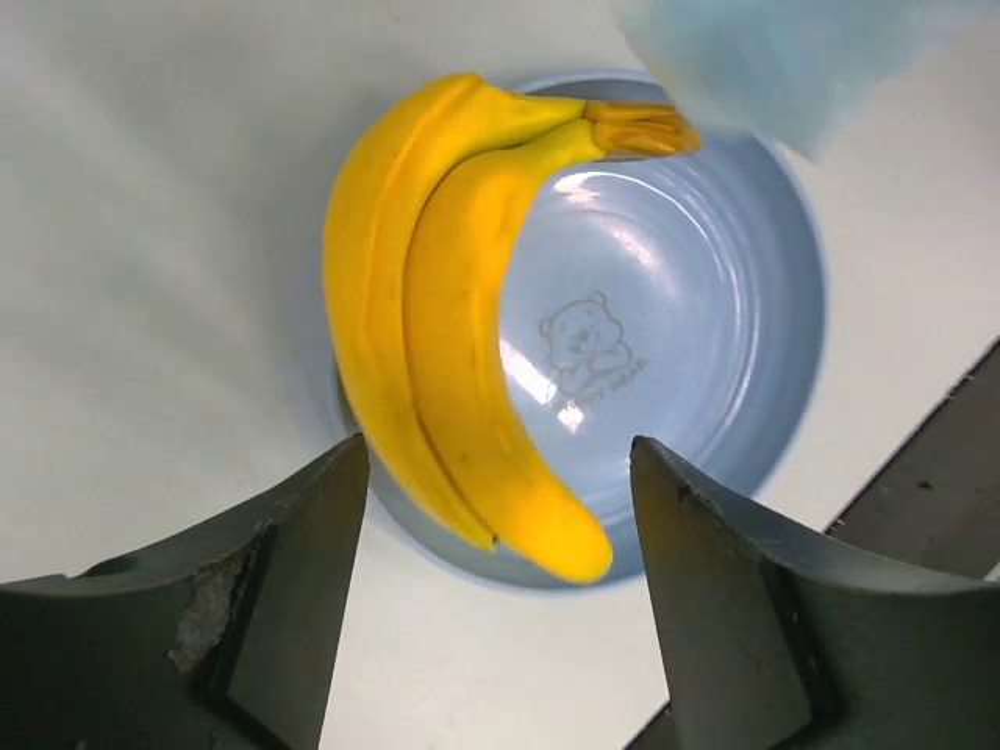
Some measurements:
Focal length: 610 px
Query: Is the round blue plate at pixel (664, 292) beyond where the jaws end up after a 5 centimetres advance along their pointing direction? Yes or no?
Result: yes
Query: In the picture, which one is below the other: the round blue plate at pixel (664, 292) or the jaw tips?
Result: the jaw tips
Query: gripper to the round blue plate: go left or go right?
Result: right
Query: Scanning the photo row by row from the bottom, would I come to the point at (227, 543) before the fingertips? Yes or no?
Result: yes
